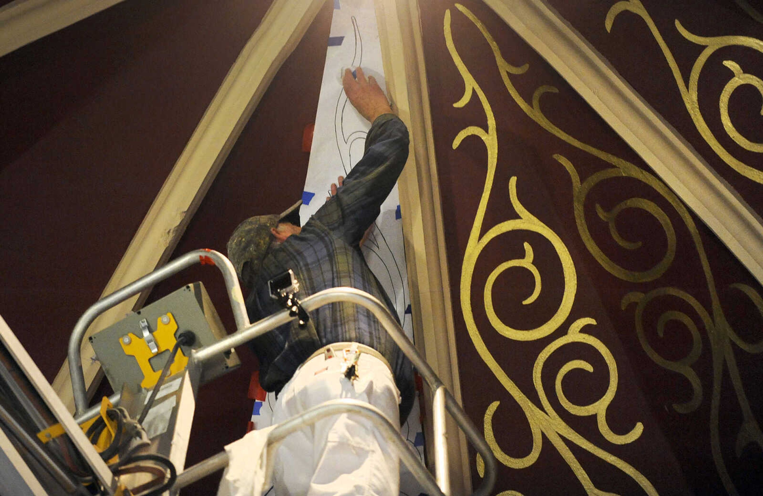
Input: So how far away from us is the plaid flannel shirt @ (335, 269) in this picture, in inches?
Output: It's about 92.3 in away.
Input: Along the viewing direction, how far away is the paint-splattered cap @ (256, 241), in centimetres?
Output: Somewhere near 251.5 cm.
